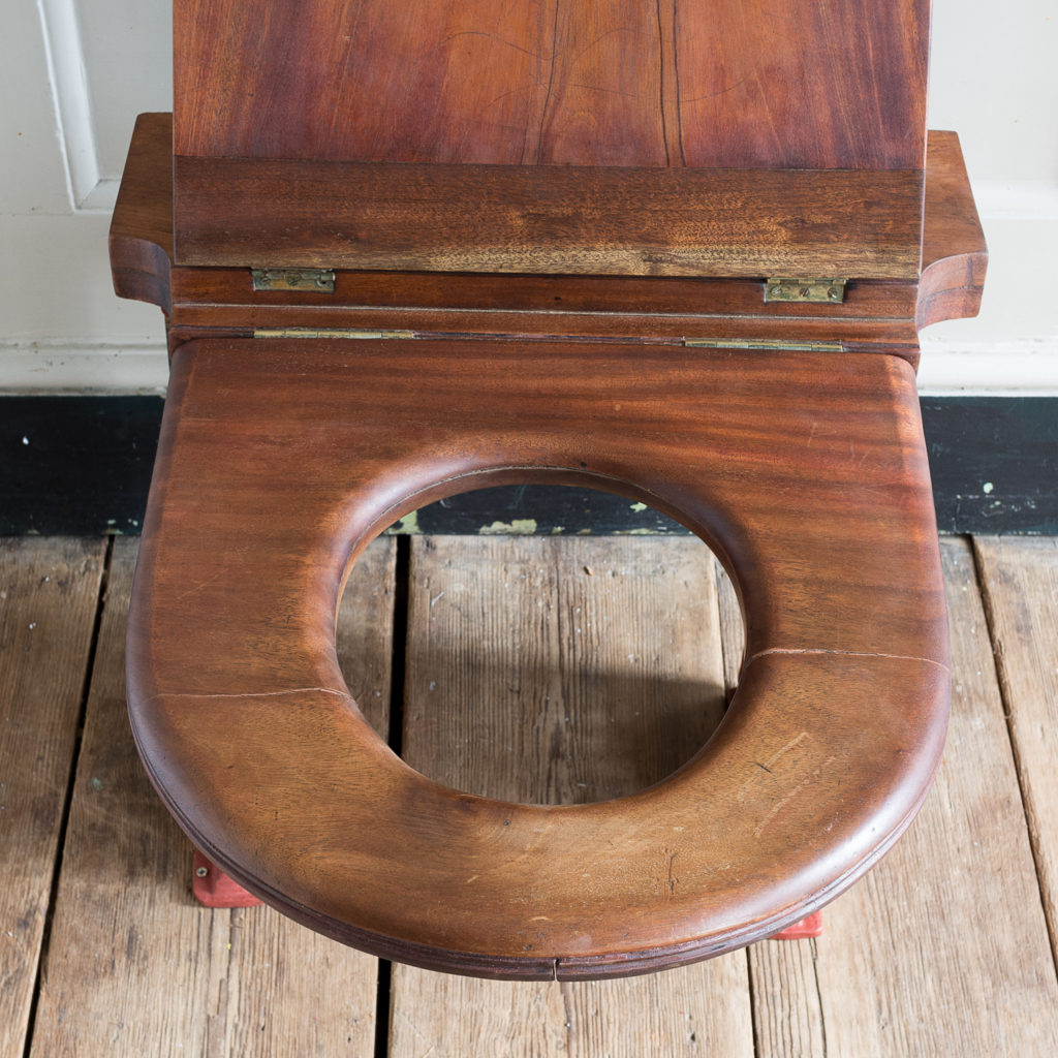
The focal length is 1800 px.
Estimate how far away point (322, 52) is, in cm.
85.1
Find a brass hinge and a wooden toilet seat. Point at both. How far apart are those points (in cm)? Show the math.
Brass hinge: at (328, 332), depth ≈ 87.5 cm
Wooden toilet seat: at (540, 422), depth ≈ 84.7 cm
Gap in the image plane ≈ 11.3 cm
Depth gap = 87.5 - 84.7 = 2.8 cm
Distance = √(gap in the image plane² + depth gap²) = √(11.3² + 2.8²) = 11.6 cm
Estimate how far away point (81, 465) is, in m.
1.15
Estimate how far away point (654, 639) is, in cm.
113.9
